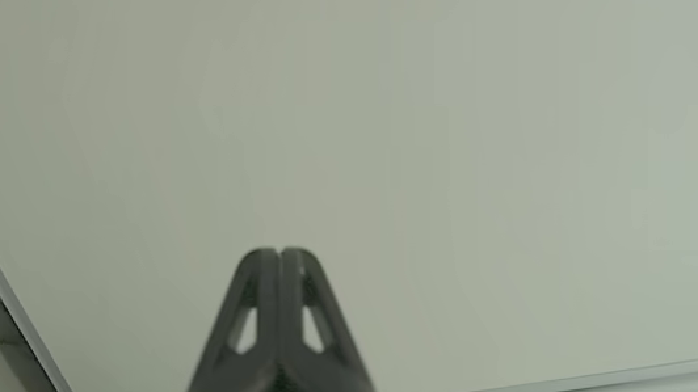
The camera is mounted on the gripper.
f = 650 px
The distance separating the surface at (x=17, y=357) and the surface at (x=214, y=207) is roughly 421 millimetres.
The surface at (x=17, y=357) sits 875 millimetres from the camera.
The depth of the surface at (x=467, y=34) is 640 millimetres.
